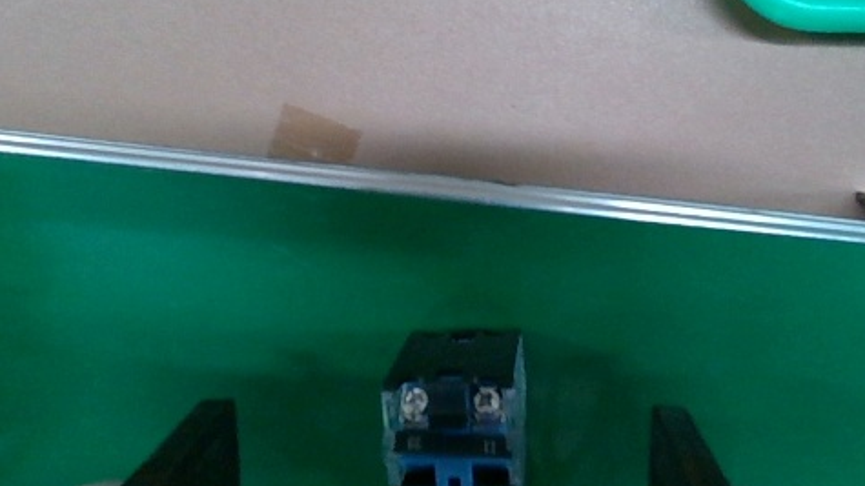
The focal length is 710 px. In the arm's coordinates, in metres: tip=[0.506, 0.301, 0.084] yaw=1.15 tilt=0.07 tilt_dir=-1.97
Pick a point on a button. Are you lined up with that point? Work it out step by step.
Button: pixel (452, 454)
Where the gripper would land: (449, 423)
Offset right in the image ≈ 0.004 m
Offset up in the image ≈ 0.004 m
Image right, in the arm's axes = (cos(yaw), sin(yaw)) = (cos(1.15), sin(1.15)) = (0.408, 0.913)
Image up, in the arm's axes = (-sin(yaw), cos(yaw)) = (-0.913, 0.408)
Move = offset right * image right + offset up * image up = 0.004 * (0.408, 0.913) + 0.004 * (-0.913, 0.408) = (-0.002, 0.005) m
Goal = tip + move = (0.506, 0.301) + (-0.002, 0.005) = (0.504, 0.306) m
Length of the move = sqrt((-0.002)^2 + 0.005^2) = 0.005 m
Lined up (within 0.02 m)? 0.005 < 0.02, so yes
